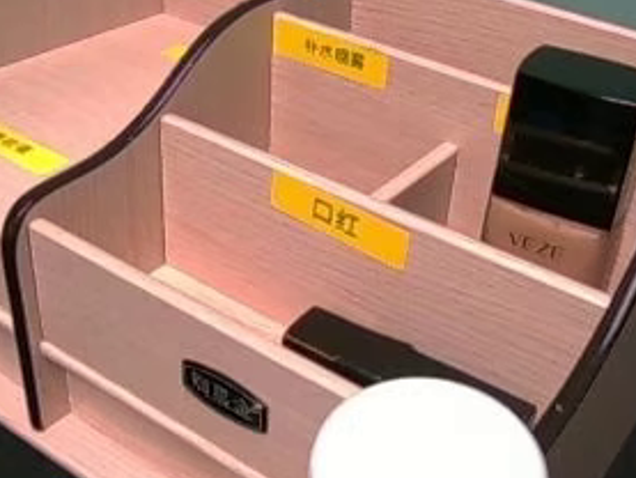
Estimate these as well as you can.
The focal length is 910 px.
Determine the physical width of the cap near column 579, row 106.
Approximately 3.5 centimeters.
